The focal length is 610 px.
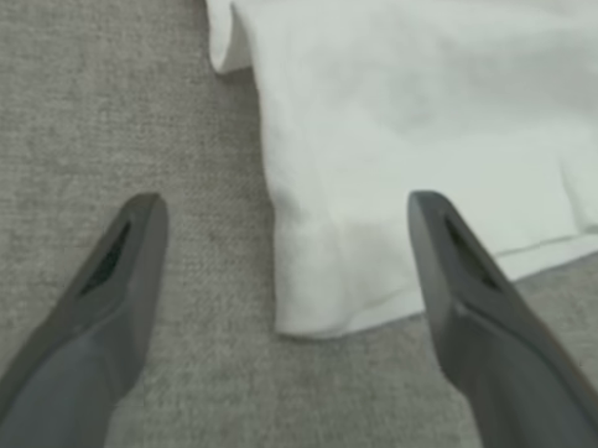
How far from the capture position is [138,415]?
0.310 ft

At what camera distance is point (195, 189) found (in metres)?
0.111

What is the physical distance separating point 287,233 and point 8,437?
51 mm

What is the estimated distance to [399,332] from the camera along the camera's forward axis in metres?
0.115

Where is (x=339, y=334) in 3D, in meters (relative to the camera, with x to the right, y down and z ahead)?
(0.007, 0.019, 0.108)

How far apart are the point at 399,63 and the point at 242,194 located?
0.043 meters

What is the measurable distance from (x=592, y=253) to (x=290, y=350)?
0.260 ft

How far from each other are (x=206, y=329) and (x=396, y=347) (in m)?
0.036

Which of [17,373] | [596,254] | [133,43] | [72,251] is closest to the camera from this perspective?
[17,373]

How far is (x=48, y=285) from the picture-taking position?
9.6 cm

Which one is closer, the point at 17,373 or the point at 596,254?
the point at 17,373

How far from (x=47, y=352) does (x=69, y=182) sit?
0.127 feet

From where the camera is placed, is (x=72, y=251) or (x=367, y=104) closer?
(x=72, y=251)

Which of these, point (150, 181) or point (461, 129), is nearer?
point (150, 181)

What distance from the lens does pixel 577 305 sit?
0.438 feet

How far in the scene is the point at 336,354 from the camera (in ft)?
0.358

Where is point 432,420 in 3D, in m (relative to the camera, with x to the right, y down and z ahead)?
(0.024, 0.035, 0.112)

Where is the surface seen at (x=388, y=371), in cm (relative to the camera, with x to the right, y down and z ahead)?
(1.6, 2.7, 11.2)

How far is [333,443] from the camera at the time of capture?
10.4cm

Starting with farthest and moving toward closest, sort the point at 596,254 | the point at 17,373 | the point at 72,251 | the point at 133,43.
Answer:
the point at 596,254
the point at 133,43
the point at 72,251
the point at 17,373

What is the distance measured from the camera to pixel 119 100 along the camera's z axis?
11.3cm

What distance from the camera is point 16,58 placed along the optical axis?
0.362 feet
